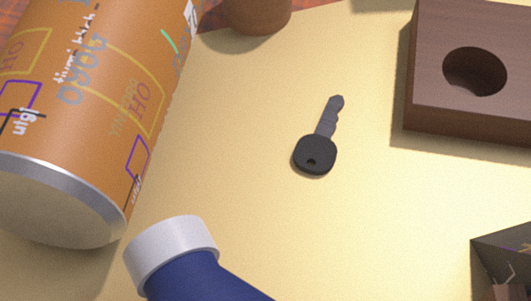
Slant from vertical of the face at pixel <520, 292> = 90 deg
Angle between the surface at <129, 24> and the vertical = 53 deg
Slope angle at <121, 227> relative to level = 84 deg
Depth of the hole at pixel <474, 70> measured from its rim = 18 mm
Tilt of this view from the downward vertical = 32 deg
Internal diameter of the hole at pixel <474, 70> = 28 mm
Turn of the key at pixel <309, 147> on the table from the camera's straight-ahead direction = 21 deg
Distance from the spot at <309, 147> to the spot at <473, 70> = 88 mm
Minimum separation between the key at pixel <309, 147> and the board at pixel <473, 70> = 27 mm
